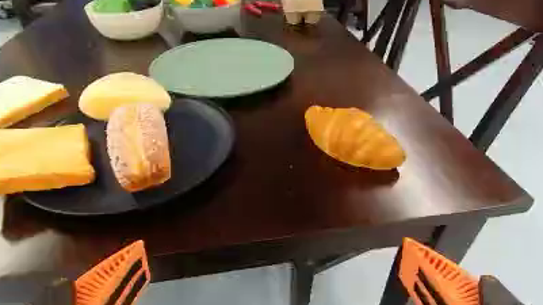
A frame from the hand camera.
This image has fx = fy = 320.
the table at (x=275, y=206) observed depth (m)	0.33
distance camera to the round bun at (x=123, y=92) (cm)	40
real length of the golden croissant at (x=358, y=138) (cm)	11
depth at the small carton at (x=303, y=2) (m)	0.75
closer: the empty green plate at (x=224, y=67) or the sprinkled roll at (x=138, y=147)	sprinkled roll
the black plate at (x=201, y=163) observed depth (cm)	36
